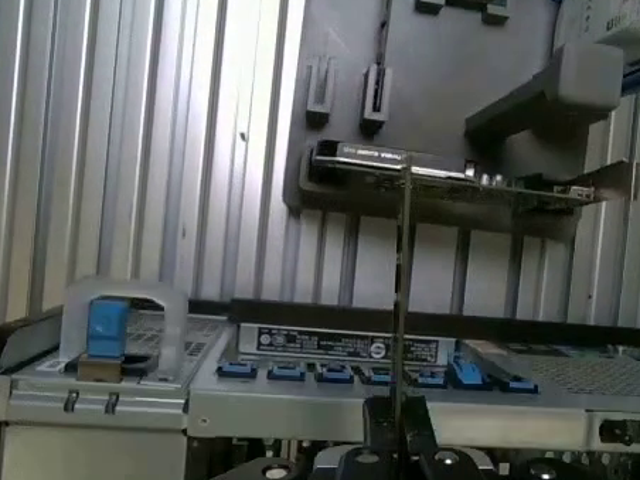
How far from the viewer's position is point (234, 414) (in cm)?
20.6

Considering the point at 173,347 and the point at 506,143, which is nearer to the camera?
the point at 173,347

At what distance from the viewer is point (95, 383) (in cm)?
20.7

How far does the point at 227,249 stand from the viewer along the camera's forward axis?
1.221 feet

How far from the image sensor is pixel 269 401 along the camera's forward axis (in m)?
0.207

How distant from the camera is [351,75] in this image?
0.371m

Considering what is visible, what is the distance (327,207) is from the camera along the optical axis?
1.217ft

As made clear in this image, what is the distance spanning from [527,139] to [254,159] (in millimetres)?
188

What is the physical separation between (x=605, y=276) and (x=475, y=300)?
0.100m

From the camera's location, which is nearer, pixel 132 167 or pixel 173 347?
pixel 173 347

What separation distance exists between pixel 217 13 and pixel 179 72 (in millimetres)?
47

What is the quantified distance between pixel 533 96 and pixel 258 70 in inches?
7.23

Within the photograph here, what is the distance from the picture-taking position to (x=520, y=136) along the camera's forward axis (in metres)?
0.379

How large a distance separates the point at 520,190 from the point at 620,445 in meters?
0.140

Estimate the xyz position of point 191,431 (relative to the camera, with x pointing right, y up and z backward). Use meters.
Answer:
(-0.047, -0.071, -0.206)

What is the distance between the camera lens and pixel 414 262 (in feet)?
1.253

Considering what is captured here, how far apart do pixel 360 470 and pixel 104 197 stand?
309 millimetres

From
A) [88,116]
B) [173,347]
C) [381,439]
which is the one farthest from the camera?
[88,116]

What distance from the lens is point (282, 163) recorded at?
37.5 cm

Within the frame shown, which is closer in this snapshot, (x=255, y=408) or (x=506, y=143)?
(x=255, y=408)

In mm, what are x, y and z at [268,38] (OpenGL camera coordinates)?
(-34, 133, -375)

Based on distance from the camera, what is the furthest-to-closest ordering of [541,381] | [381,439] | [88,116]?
[88,116], [541,381], [381,439]

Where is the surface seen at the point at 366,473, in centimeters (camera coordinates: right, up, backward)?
(0.9, -4.3, -10.2)
